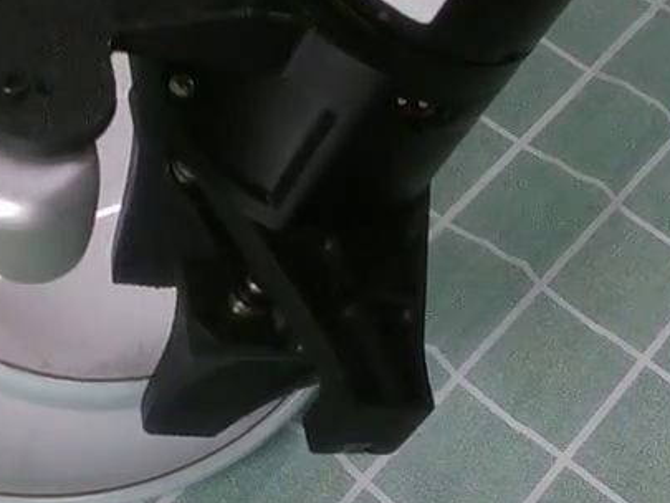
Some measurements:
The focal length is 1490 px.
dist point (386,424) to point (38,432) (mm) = 140
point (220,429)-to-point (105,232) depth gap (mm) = 75
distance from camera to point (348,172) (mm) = 297
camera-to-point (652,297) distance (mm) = 483
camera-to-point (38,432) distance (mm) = 407
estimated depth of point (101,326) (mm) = 432
